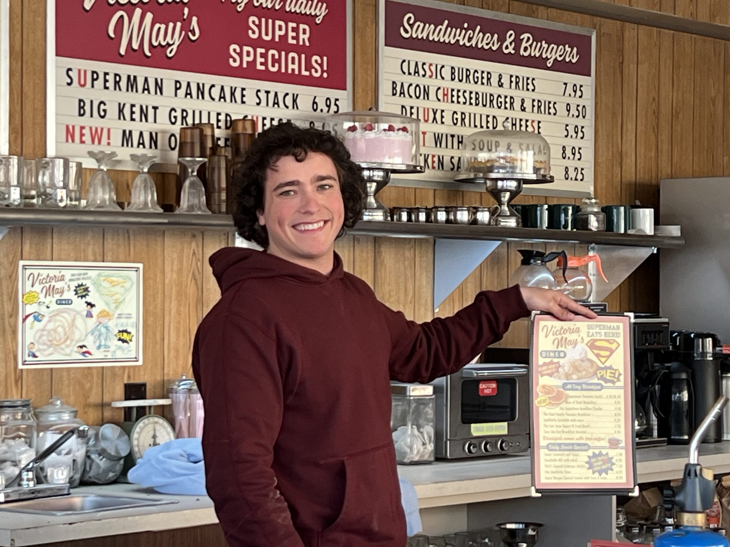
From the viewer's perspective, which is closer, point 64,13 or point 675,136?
point 64,13

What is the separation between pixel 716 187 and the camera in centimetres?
495

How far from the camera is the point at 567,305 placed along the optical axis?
8.27 ft

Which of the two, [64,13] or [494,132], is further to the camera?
[494,132]

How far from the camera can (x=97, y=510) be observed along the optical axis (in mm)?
2869

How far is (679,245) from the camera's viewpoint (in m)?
4.87

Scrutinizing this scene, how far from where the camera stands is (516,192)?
432cm

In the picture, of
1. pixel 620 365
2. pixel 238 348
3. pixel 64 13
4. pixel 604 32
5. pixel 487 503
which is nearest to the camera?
pixel 238 348

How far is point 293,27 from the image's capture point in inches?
158

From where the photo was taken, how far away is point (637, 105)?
16.8 feet

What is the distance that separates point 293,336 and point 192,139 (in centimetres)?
166

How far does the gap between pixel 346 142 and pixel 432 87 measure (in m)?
0.66

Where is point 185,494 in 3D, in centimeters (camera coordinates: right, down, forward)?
(-48, 60, 318)

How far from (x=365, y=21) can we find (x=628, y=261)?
1564 millimetres

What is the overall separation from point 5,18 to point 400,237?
1.59 m

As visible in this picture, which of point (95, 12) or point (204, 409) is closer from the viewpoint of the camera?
point (204, 409)

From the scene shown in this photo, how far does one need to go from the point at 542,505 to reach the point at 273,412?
2132mm

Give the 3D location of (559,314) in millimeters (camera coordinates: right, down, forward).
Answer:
(412, 87, 2506)

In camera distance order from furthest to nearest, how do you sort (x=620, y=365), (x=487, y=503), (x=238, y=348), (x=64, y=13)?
(x=487, y=503), (x=64, y=13), (x=620, y=365), (x=238, y=348)

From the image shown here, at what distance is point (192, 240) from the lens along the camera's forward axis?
378cm

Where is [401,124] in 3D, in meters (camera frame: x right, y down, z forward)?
(0.12, -0.50, 3.99)

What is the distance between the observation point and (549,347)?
254 cm

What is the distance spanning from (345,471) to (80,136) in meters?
1.82
